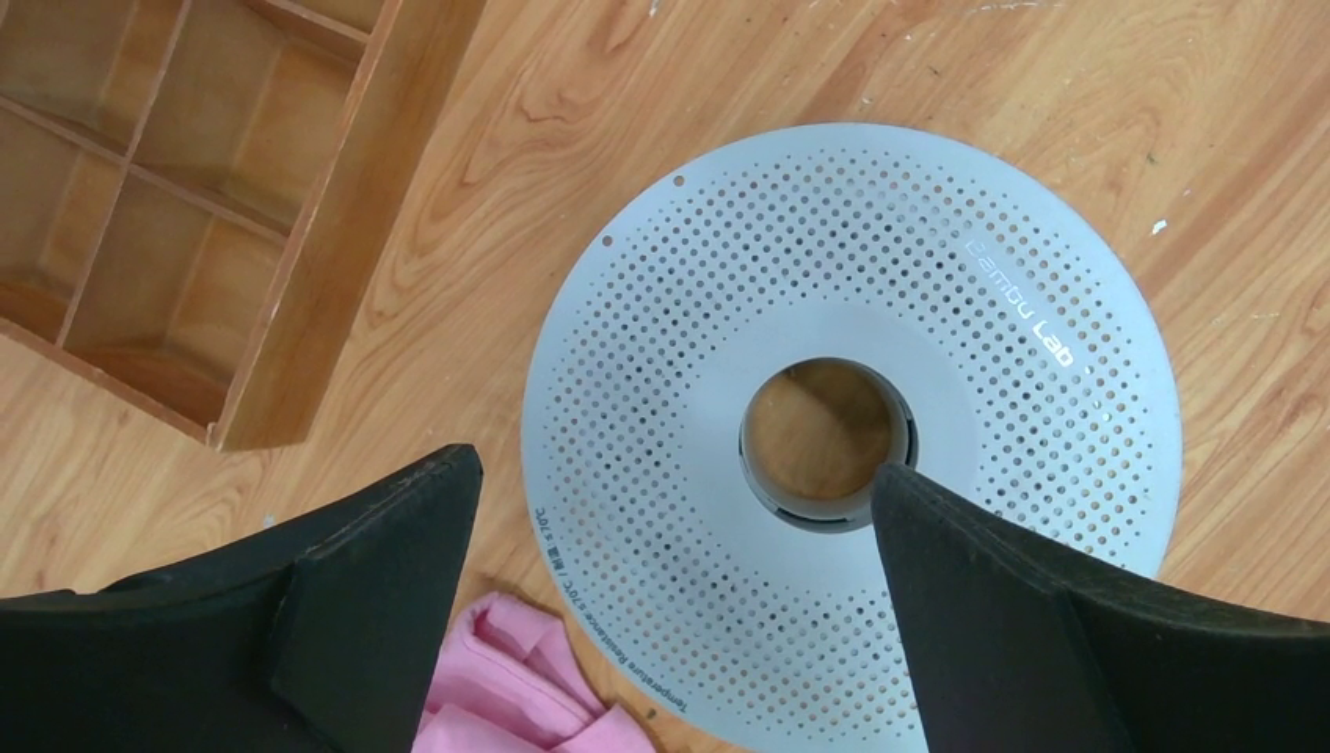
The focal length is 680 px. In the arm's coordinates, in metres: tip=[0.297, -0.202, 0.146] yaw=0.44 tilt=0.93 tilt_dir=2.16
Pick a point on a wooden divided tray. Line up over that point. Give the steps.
Wooden divided tray: pixel (218, 121)
Going straight down, the gripper lands at: (716, 451)
Gap right in the image ≈ -0.233 m
Gap up in the image ≈ 0.139 m
Image right, in the arm's axes = (cos(yaw), sin(yaw)) = (cos(0.44), sin(0.44)) = (0.905, 0.426)
Image up, in the arm's axes = (-sin(yaw), cos(yaw)) = (-0.426, 0.905)
Move = gap right × image right + gap up × image up = -0.233 × (0.905, 0.426) + 0.139 × (-0.426, 0.905) = (-0.270, 0.027) m
Goal = tip + move = (0.297, -0.202) + (-0.270, 0.027) = (0.027, -0.175) m
Distance to move = √((-0.270)² + 0.027²) = 0.271 m
Lined up already (within 0.02 m)? 0.271 ≥ 0.02, so no
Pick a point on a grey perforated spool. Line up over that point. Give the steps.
Grey perforated spool: pixel (852, 242)
Going straight down, the gripper lands at: (716, 451)
Gap right in the image ≈ 0.041 m
Gap up in the image ≈ 0.065 m
Image right, in the arm's axes = (cos(yaw), sin(yaw)) = (cos(0.44), sin(0.44)) = (0.905, 0.426)
Image up, in the arm's axes = (-sin(yaw), cos(yaw)) = (-0.426, 0.905)
Move = gap right × image right + gap up × image up = 0.041 × (0.905, 0.426) + 0.065 × (-0.426, 0.905) = (0.009, 0.076) m
Goal = tip + move = (0.297, -0.202) + (0.009, 0.076) = (0.306, -0.126) m
Distance to move = √(0.009² + 0.076²) = 0.077 m
Lined up already (within 0.02 m)? 0.077 ≥ 0.02, so no
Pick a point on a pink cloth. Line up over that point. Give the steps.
Pink cloth: pixel (510, 702)
Going straight down, the gripper lands at: (716, 451)
Gap right in the image ≈ -0.094 m
Gap up in the image ≈ -0.111 m
Image right, in the arm's axes = (cos(yaw), sin(yaw)) = (cos(0.44), sin(0.44)) = (0.905, 0.426)
Image up, in the arm's axes = (-sin(yaw), cos(yaw)) = (-0.426, 0.905)
Move = gap right × image right + gap up × image up = -0.094 × (0.905, 0.426) + (-0.111) × (-0.426, 0.905) = (-0.038, -0.140) m
Goal = tip + move = (0.297, -0.202) + (-0.038, -0.140) = (0.259, -0.342) m
Distance to move = √((-0.038)² + (-0.140)²) = 0.145 m
Lined up already (within 0.02 m)? 0.145 ≥ 0.02, so no
